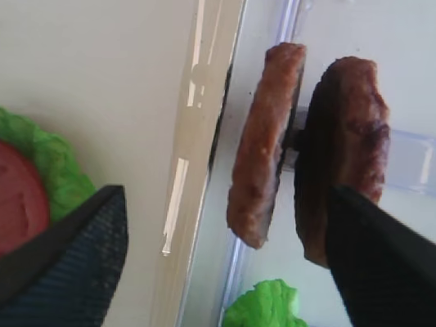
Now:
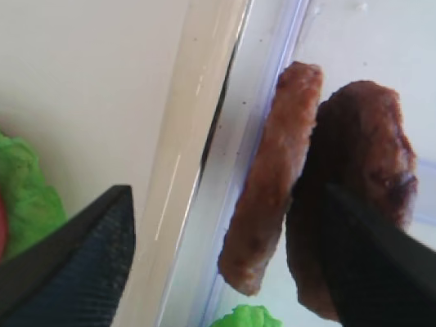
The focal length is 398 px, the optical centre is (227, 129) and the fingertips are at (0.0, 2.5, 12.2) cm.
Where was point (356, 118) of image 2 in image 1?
[338, 85]
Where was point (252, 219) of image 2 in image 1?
[248, 169]
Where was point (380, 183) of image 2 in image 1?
[356, 131]
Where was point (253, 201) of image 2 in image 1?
[248, 152]
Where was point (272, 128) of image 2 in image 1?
[261, 92]
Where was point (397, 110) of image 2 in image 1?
[373, 74]
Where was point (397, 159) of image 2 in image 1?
[370, 110]
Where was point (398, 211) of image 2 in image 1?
[373, 152]
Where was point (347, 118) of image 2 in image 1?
[332, 89]
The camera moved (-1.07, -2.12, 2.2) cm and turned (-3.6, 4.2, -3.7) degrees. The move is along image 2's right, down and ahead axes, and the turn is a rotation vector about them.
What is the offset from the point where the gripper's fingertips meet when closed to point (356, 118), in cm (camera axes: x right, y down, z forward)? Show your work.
Same point in image 1: (338, 85)
Lens distortion: small
With the camera's turn undone = (338, 85) rotated by (3.6, -4.2, 3.7) degrees = (311, 67)
Disparity in y = 67 - 118 = -51 px
Pixels from centre = 67 - 129 = -62 px
Depth = (focal length * move down - pixels from centre * move ahead) / disparity = (398 * (-2.12) - (-62) * 2.2) / (-51) = (-843.76 - (-136.4)) / (-51) = -707.36 / (-51) = 13.9 cm
Right of the camera = (x - centre x) * depth / focal length = (356 - 227) * 13.9 / 398 = 4.5 cm
Down from the camera = (y - centre y) * depth / focal length = (118 - 129) * 13.9 / 398 = -0.4 cm
From the fingertips = (right, down, depth) - fingertips = (4.5, -0.4, 13.9) - (0.0, 2.5, 12.2) = (4.5, -2.9, 1.7) cm
Between the fingers? no
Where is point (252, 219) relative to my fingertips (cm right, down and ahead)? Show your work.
Same point in image 1: (248, 169)
Lens distortion: small
With the camera's turn undone = (248, 169) rotated by (3.6, -4.2, 3.7) degrees = (217, 144)
Disparity in y = 144 - 219 = -75 px
Pixels from centre = 144 - 129 = 15 px
Depth = (focal length * move down - pixels from centre * move ahead) / disparity = (398 * (-2.12) - 15 * 2.2) / (-75) = (-843.76 - 33) / (-75) = -876.76 / (-75) = 11.7 cm
Right of the camera = (x - centre x) * depth / focal length = (252 - 227) * 11.7 / 398 = 0.7 cm
Down from the camera = (y - centre y) * depth / focal length = (219 - 129) * 11.7 / 398 = 2.6 cm
From the fingertips = (right, down, depth) - fingertips = (0.7, 2.6, 11.7) - (0.0, 2.5, 12.2) = (0.7, 0.1, -0.5) cm
Between the fingers? yes
